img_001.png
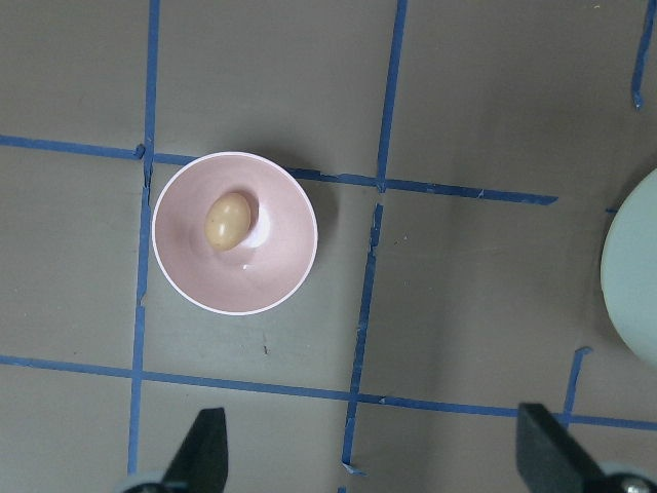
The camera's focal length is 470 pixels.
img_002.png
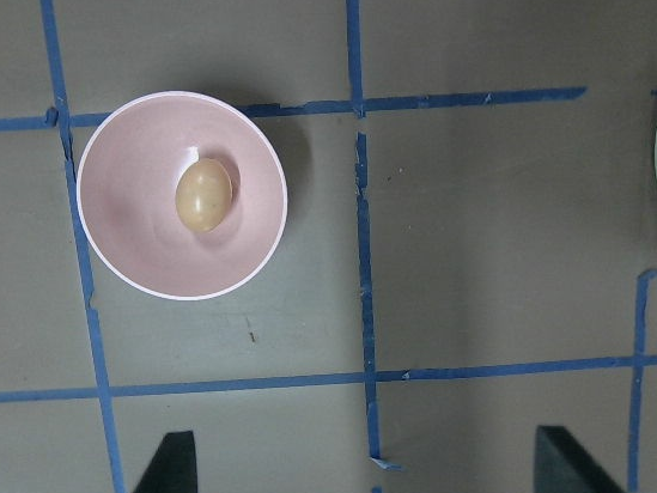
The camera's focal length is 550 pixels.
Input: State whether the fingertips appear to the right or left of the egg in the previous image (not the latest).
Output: right
